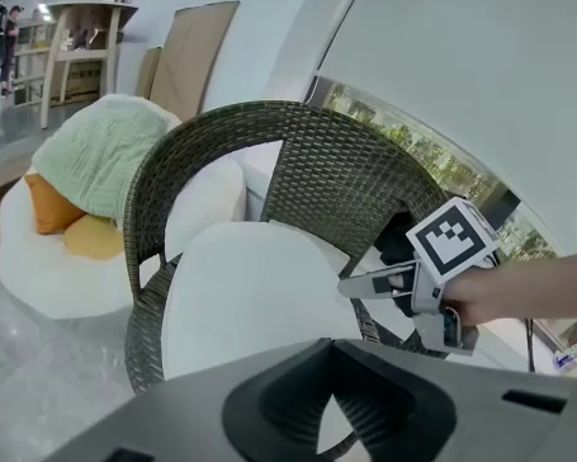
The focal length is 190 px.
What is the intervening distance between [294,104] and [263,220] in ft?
0.836

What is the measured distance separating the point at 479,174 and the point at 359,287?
813 millimetres

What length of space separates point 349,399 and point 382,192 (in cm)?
38.0

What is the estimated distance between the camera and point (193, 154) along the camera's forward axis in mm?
313

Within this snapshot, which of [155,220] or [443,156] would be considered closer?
[155,220]

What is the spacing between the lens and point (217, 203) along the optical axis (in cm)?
60.7

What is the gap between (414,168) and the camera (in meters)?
0.329

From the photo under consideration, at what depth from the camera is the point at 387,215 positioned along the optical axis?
1.216 ft

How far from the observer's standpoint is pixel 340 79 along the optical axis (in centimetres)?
62.1

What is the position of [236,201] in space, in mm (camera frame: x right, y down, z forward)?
(-175, -100, 654)

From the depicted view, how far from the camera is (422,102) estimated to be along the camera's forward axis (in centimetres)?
48.4

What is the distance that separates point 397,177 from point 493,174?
463 millimetres

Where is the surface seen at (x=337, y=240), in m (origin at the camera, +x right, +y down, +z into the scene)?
(0.113, 0.021, 0.431)

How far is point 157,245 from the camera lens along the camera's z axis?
304 millimetres

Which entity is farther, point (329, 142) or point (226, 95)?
point (226, 95)

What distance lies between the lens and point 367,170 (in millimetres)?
377

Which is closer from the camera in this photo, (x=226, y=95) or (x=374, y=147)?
(x=374, y=147)
